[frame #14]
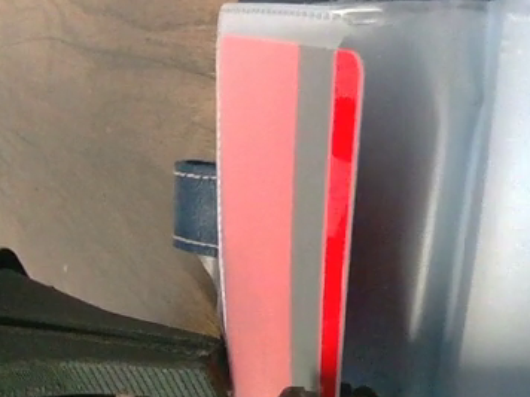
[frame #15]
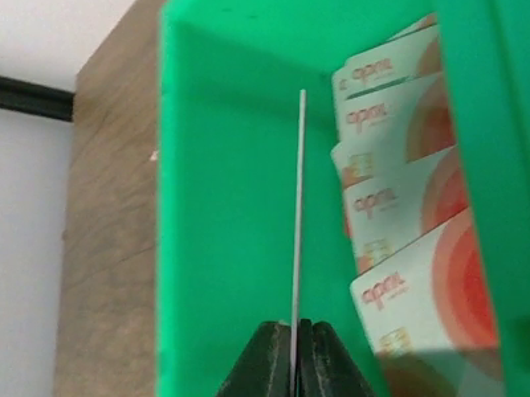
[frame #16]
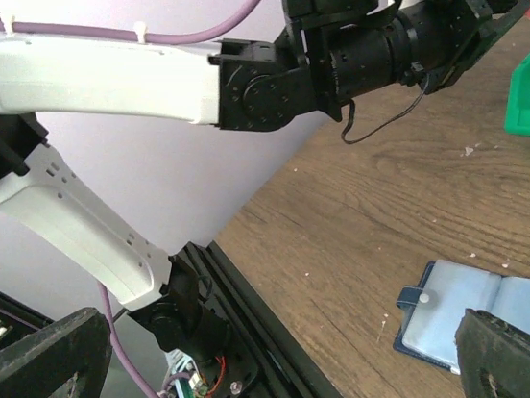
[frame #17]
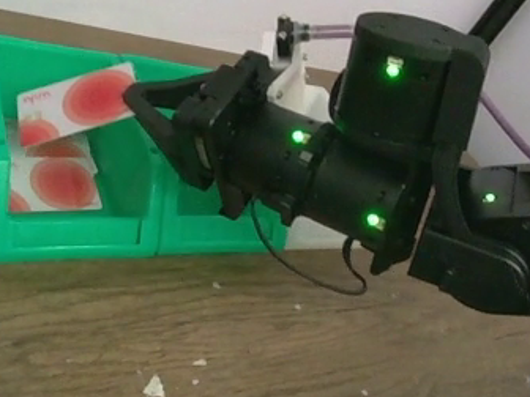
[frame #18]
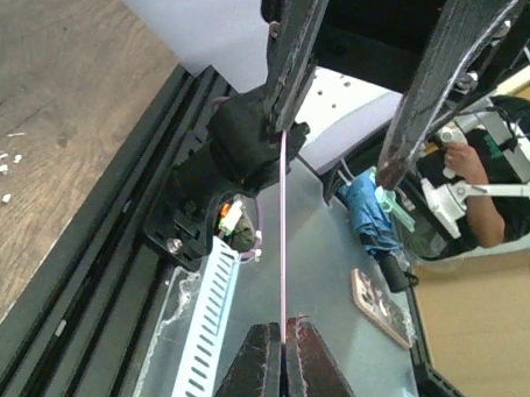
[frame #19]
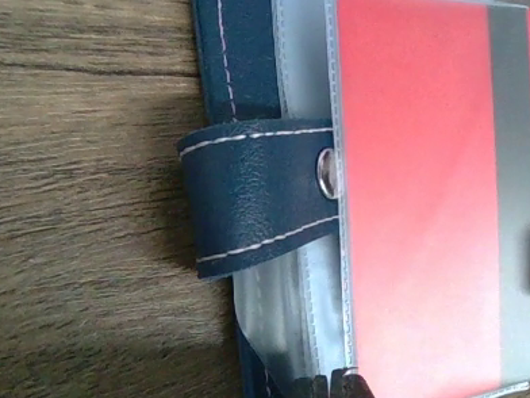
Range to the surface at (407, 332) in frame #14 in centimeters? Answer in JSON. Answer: {"estimate_cm": 8.5}
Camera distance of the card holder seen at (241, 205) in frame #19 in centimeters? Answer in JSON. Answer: {"estimate_cm": 8.3}
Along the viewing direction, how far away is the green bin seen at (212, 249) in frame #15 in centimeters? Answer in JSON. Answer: {"estimate_cm": 16.7}
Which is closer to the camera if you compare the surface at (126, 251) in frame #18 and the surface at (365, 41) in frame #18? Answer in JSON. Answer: {"estimate": "surface at (365, 41) in frame #18"}
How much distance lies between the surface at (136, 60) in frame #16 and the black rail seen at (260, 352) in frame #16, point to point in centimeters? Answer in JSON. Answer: {"estimate_cm": 36.4}
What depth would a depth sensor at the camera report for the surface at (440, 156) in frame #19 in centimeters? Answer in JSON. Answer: {"estimate_cm": 10.4}
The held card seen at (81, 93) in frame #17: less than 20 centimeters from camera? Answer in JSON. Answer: {"estimate": false}
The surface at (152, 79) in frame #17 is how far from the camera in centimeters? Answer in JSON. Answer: {"estimate_cm": 54.9}
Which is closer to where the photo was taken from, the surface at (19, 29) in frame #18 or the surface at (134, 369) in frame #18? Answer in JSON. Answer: {"estimate": "surface at (134, 369) in frame #18"}
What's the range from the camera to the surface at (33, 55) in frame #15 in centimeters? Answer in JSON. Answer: {"estimate_cm": 54.9}
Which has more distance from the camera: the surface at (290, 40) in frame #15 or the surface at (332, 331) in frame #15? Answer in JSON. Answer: {"estimate": "surface at (290, 40) in frame #15"}
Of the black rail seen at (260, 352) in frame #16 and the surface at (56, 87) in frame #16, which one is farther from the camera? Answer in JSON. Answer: {"estimate": "black rail seen at (260, 352) in frame #16"}
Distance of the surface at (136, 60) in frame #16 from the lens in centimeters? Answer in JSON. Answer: {"estimate_cm": 27.5}
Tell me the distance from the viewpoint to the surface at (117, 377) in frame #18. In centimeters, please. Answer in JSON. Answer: {"estimate_cm": 33.7}
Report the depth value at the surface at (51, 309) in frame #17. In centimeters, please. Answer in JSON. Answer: {"estimate_cm": 42.0}
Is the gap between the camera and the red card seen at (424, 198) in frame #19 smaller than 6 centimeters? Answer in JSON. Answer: {"estimate": false}
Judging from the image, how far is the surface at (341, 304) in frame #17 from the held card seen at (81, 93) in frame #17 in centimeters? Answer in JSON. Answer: {"estimate_cm": 29.2}
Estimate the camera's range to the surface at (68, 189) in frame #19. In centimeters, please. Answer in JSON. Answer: {"estimate_cm": 8.1}
